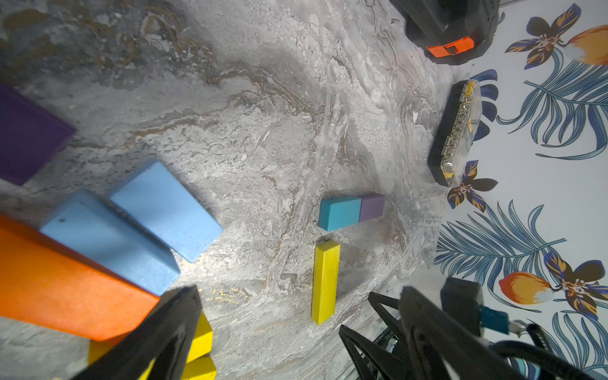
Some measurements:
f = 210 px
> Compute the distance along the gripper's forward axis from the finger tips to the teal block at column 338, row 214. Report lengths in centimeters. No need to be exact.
Approx. 13 centimeters.
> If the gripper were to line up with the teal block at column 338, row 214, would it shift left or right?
Right.
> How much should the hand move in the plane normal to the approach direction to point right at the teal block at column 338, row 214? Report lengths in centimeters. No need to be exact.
Right by 4 centimeters; down by 5 centimeters.
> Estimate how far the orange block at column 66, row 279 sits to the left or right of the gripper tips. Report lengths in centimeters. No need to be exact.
Left by 11 centimeters.
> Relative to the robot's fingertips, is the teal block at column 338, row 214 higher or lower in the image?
Higher.
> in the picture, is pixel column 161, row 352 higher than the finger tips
No.
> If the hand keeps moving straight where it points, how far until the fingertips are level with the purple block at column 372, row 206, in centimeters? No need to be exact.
Approx. 18 centimeters.
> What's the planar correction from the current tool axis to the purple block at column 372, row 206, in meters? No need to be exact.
Right by 0.10 meters; down by 0.07 meters.
